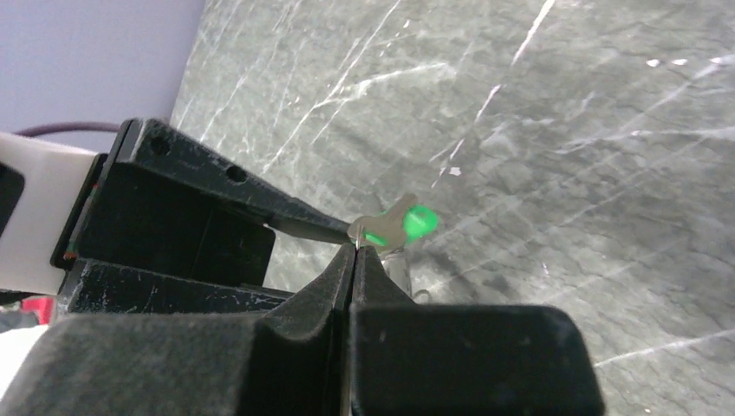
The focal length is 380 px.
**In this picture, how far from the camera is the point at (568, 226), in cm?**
Roughly 21.1 centimeters.

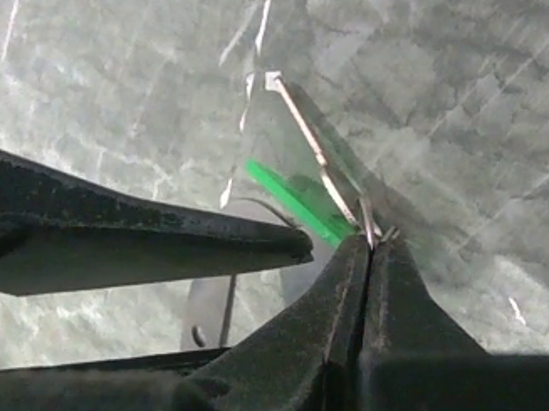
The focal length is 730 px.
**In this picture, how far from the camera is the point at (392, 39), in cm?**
Roughly 16.0 centimeters.

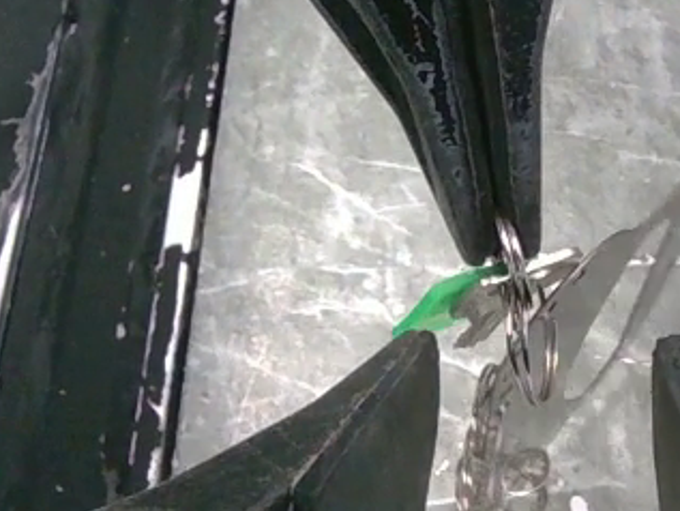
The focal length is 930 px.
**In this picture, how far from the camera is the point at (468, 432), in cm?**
Roughly 30.4 centimeters.

